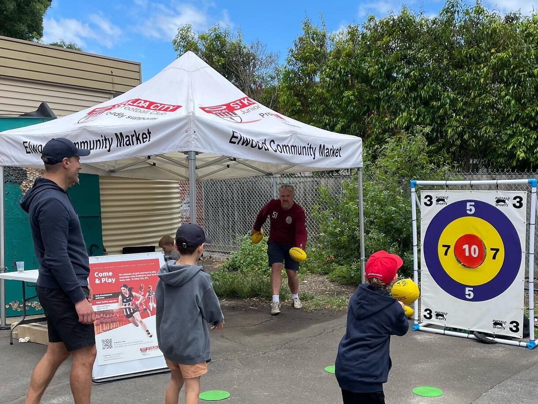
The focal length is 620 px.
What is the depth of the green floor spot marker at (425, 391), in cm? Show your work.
Edges: (412, 391), (442, 391)
Real span across the view ≈ 26.9 cm
Apparent span = 442 − 412 = 30 px
Depth = focal length × real span ÷ apparent span = 620 × 26.9 ÷ 30 = 555.9 cm
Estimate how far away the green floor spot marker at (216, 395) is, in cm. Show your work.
Edges: (199, 395), (230, 395)
Real span across the view ≈ 26.7 cm
Apparent span = 230 − 199 = 31 px
Depth = focal length × real span ÷ apparent span = 620 × 26.7 ÷ 31 = 534.0 cm
